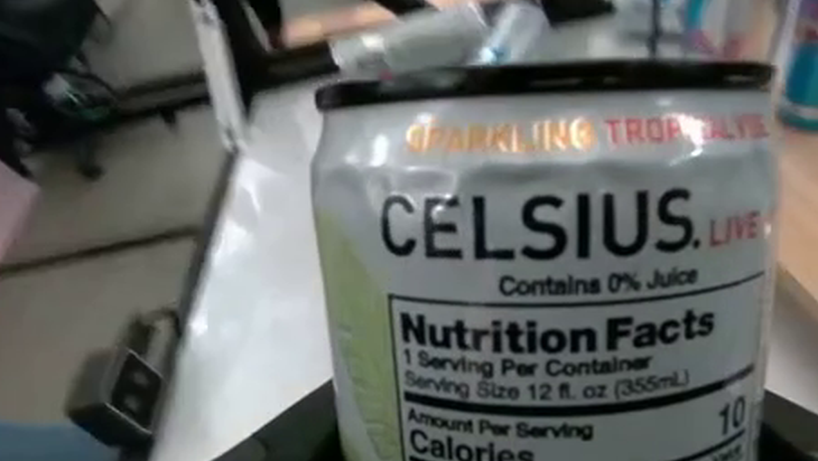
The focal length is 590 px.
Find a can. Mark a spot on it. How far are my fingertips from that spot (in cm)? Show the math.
Where the fingertips would meet: at (535, 403), depth ≈ 10.9 cm
Can: at (548, 194), depth ≈ 5.4 cm
Ahead = object depth - fingertip depth = 5.4 - 10.9 = -5.5 cm
Right of the fingertips ≈ -0.4 cm
Down from the fingertips ≈ -2.8 cm
Straight-line distance = √(ahead² + right² + down²) = √((-5.5)² + (-0.4)² + (-2.8)²) = 6.2 cm
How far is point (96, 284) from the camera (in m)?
1.73
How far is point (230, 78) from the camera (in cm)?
59.8
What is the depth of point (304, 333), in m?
0.41
